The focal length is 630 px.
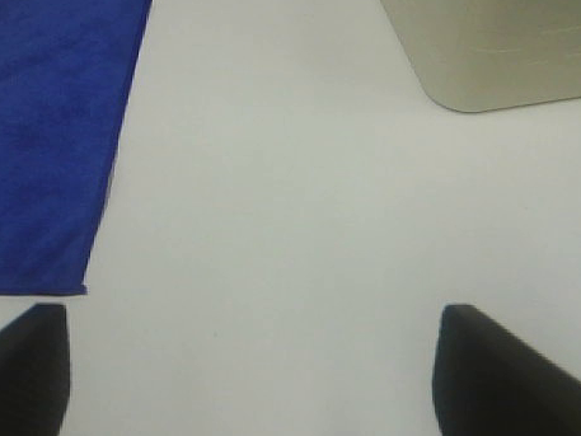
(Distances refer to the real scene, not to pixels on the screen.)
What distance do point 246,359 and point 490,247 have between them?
0.477 feet

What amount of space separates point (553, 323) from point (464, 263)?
5.0 cm

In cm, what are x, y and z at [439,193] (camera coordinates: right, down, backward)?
(8.5, -1.4, -37.1)

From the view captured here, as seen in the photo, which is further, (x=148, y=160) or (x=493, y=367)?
(x=148, y=160)

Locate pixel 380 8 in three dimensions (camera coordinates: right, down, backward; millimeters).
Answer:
(65, -152, -459)

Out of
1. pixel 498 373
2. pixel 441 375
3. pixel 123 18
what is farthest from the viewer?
pixel 123 18

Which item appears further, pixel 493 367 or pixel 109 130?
pixel 109 130

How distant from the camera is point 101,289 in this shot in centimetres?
32.9

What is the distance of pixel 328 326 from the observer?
32.4 cm

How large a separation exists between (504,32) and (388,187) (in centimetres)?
10.3

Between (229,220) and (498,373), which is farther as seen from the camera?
(229,220)

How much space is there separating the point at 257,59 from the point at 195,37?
0.049 m

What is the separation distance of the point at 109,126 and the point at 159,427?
18.4 centimetres

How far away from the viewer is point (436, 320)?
0.327m

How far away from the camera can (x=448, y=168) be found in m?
0.381

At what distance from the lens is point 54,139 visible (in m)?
0.375

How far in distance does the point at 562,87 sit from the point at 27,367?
14.94 inches

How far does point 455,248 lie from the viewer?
352 mm

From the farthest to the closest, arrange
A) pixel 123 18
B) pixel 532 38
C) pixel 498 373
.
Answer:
1. pixel 123 18
2. pixel 532 38
3. pixel 498 373

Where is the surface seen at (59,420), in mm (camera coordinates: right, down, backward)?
(-41, 36, -113)

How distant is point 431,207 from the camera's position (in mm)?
366

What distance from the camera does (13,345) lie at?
3.80 inches

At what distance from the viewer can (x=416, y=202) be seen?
367 mm
